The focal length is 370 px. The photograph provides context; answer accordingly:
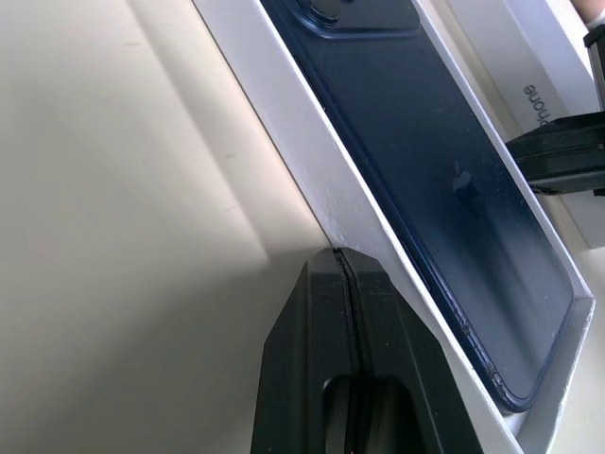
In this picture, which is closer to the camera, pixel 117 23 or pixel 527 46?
pixel 117 23

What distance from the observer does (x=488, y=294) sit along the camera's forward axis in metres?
0.11

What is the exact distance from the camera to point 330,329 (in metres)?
0.06

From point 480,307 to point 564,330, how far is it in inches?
2.39

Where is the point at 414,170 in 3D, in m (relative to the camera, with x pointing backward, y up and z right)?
(-0.109, 0.017, 0.033)

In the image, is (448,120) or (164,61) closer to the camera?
(164,61)

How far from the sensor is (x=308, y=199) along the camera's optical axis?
0.340 ft

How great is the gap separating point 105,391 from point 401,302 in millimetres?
58

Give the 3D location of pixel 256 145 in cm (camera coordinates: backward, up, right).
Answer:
(-10.3, 2.3, -1.3)

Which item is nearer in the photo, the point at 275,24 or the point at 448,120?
the point at 275,24

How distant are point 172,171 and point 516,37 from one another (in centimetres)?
24.4

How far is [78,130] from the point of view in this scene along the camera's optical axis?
82 mm

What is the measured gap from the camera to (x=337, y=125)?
100 millimetres

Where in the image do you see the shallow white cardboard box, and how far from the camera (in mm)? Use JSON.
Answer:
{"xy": [312, 180], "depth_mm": 101}

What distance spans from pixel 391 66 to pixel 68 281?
113 mm

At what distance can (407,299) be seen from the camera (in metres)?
0.09

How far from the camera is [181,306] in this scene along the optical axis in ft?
0.26

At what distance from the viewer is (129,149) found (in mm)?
87
